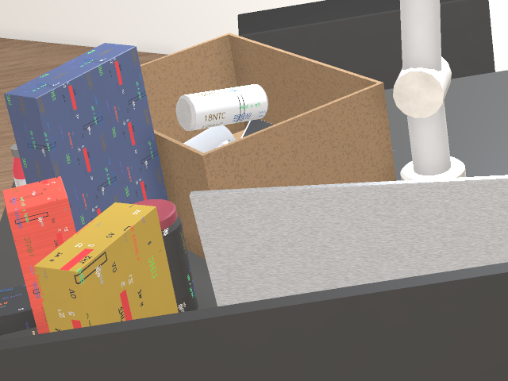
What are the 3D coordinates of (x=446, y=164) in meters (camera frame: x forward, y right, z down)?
(1.921, 0.270, -0.036)

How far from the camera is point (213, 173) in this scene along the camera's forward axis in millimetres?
1781

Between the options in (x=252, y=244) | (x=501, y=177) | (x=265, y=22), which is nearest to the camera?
(x=501, y=177)

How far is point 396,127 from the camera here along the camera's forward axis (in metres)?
2.19

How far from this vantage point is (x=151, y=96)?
7.087ft

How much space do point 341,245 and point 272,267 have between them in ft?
0.29

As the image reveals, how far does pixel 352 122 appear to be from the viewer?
1.89 meters

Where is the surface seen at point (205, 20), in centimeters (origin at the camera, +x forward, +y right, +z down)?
(508.6, -17.9, -63.3)

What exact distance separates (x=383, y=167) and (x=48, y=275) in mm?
643

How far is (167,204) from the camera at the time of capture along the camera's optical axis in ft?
5.57

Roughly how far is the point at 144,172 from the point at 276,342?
566 millimetres

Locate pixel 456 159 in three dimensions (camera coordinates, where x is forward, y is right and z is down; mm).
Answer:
(1957, 289, -45)

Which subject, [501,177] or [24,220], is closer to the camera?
[501,177]

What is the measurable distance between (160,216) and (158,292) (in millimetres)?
131

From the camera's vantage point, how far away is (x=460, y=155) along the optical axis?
205.2 centimetres

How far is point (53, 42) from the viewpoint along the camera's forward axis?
18.581 ft

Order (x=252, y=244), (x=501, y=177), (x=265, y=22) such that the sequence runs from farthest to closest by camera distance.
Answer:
1. (x=265, y=22)
2. (x=252, y=244)
3. (x=501, y=177)

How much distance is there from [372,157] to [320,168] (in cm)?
9.1

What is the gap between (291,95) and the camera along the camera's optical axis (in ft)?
6.92

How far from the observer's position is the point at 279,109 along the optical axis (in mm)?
2159

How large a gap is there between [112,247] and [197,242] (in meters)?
0.40

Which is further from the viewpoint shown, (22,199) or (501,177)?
(22,199)

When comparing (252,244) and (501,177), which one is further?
(252,244)
